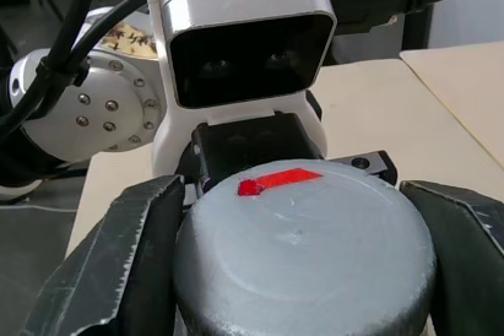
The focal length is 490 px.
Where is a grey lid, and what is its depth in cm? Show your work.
Location: (304, 256)
Edge pixels: (174, 273), (434, 273)
Size in pixels = 434 - 174 = 260 px
Actual size ~ 4.3 cm
Distance = focal length * actual size / size in pixels = 490 * 4.3 / 260 = 8.1 cm
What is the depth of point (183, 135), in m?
0.161
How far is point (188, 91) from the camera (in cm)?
13.8
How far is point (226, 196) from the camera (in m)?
0.095
